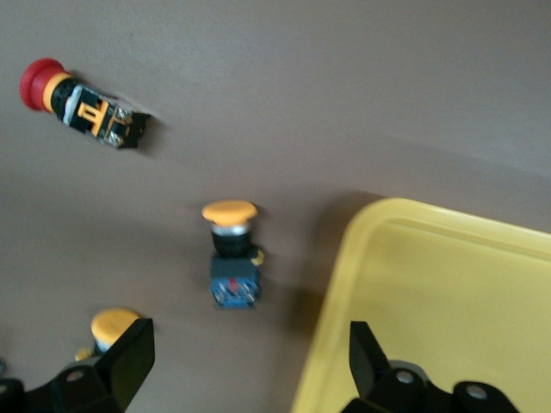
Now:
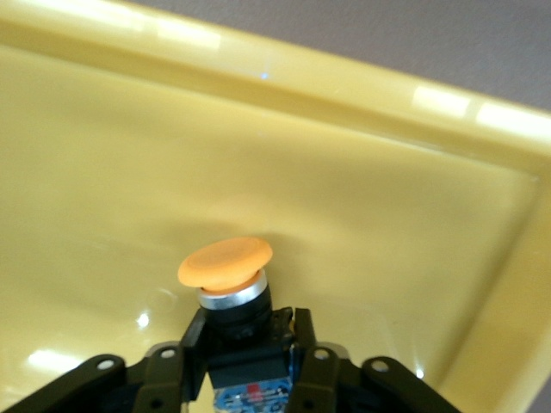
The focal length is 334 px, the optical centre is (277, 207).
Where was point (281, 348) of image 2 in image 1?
moved
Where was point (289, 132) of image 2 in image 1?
out of view
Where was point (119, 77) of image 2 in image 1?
[473, 243]
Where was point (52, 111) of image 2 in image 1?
[430, 259]
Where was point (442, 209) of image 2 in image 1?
out of view
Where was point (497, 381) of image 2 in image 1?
out of view
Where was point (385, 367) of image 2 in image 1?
on the gripper
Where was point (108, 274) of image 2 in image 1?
[434, 353]
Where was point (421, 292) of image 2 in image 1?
out of view
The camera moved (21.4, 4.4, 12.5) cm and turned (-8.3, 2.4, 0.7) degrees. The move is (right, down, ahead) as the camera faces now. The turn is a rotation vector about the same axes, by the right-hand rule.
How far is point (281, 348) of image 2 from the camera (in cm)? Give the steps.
Match in image 1: it moved, so can't triangulate
Depth ≈ 13.1 cm
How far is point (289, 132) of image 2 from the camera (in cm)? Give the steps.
Match in image 1: out of view, so can't triangulate
Depth ≈ 15.3 cm
